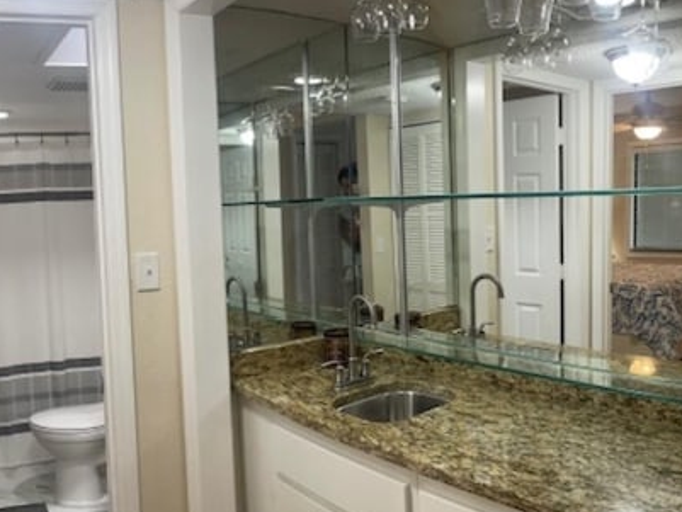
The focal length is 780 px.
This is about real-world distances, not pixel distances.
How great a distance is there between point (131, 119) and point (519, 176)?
136cm

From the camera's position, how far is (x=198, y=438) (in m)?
2.37

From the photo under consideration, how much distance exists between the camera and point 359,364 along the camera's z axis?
2.51 metres

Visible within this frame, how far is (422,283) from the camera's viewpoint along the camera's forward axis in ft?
9.69

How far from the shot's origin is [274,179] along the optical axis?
3.34 metres

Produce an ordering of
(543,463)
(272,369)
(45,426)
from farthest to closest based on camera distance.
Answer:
(45,426)
(272,369)
(543,463)

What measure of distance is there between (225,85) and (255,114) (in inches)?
7.8

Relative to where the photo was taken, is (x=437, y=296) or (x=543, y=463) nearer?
(x=543, y=463)

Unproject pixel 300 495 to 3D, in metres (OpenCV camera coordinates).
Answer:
(-0.12, 0.68, 2.18)

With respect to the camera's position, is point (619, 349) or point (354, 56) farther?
point (354, 56)

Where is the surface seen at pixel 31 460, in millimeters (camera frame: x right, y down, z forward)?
(-1827, 1204, 4469)

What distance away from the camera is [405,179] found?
323 centimetres

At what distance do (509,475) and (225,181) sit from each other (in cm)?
203

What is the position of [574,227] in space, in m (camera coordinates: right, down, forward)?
(0.72, -0.09, 2.44)

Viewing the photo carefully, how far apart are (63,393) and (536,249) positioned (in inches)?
123

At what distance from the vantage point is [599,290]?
2.37m

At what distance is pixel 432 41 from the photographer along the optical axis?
124 inches

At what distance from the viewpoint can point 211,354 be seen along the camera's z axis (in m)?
2.38

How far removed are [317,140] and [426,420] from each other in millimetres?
1628

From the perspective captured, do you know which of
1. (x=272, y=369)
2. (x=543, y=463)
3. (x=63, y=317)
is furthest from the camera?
(x=63, y=317)

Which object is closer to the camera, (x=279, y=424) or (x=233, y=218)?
(x=279, y=424)

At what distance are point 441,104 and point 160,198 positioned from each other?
4.26 ft

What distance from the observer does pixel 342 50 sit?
3.31m
